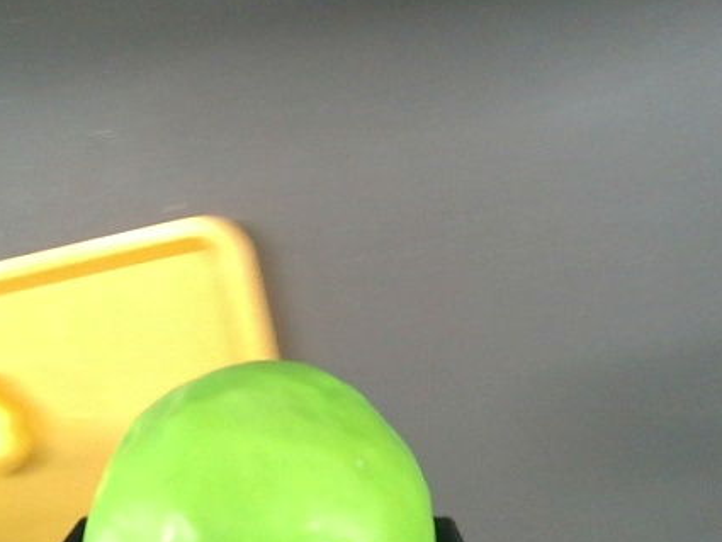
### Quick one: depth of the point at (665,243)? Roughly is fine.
494 millimeters.

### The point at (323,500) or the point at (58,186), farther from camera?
Looks like the point at (58,186).

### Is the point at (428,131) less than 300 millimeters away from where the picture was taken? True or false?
false

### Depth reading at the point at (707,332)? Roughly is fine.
Close to 498 millimeters.

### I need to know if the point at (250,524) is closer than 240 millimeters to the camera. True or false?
true

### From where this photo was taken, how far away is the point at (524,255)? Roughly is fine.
Close to 495 millimeters.

